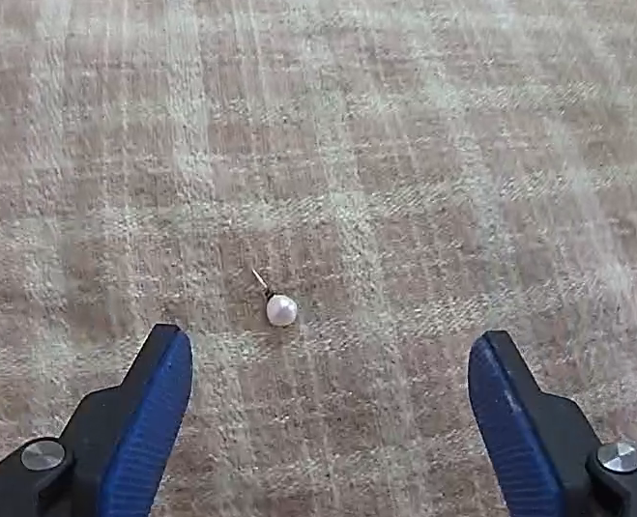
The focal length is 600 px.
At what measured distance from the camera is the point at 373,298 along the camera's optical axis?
0.589ft

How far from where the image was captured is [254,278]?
175 millimetres

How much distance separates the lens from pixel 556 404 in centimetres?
9.0

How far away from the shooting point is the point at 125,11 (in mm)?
201

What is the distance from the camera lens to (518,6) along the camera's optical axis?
24.4cm

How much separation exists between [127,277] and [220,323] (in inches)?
1.19

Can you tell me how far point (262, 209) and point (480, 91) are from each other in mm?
100

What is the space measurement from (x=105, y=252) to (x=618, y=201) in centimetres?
18.5

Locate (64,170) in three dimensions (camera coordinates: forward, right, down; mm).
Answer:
(174, -80, -26)

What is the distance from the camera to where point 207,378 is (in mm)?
162

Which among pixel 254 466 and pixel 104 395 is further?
pixel 254 466

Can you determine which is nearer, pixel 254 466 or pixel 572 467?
pixel 572 467

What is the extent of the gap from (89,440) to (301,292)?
0.10 m

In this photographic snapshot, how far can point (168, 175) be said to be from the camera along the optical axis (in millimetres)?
181

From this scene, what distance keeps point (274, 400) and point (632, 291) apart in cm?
13.4

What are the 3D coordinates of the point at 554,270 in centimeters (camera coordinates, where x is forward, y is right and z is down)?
(19.4, 8.1, 0.5)

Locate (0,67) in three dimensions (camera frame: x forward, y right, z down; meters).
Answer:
(0.182, -0.113, -0.065)

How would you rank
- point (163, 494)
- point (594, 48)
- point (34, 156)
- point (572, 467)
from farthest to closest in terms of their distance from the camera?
point (594, 48)
point (34, 156)
point (163, 494)
point (572, 467)

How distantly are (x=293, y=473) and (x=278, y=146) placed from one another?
0.336 feet

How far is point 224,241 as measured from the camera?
177 mm

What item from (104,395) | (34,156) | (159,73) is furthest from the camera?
(159,73)

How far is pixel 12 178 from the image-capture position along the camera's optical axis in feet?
0.56

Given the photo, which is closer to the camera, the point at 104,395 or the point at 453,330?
the point at 104,395
